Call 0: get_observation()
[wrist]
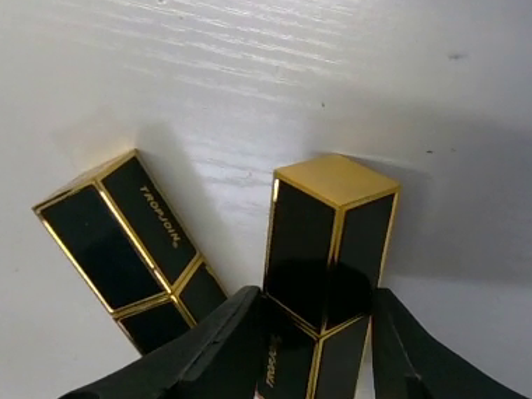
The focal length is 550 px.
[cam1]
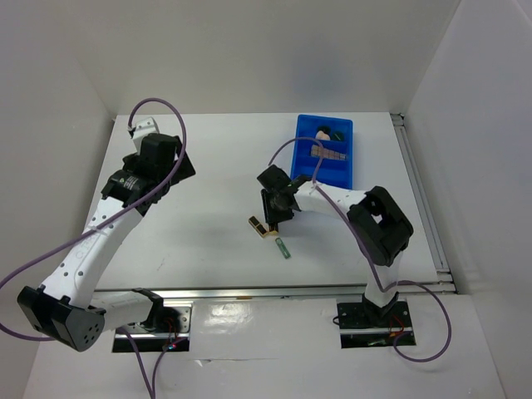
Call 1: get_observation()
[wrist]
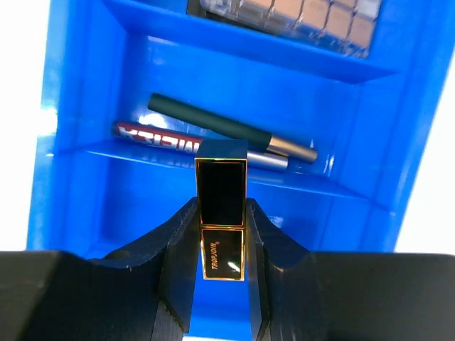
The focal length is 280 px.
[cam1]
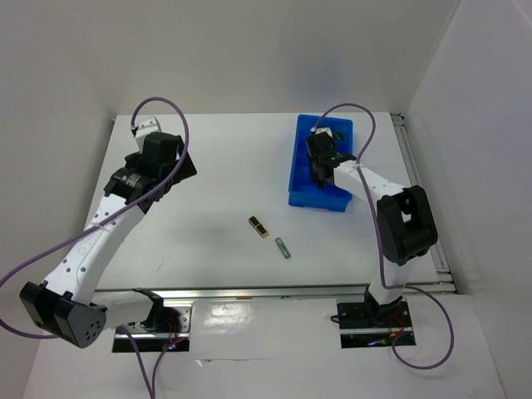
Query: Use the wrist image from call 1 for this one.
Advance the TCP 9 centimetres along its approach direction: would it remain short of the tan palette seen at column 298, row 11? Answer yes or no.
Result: Yes
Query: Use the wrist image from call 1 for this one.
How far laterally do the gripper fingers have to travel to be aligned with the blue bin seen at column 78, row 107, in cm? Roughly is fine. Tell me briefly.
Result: It's 8 centimetres to the left.
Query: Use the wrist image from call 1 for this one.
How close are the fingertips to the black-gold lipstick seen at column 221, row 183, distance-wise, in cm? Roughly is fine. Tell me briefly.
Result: About 2 centimetres.
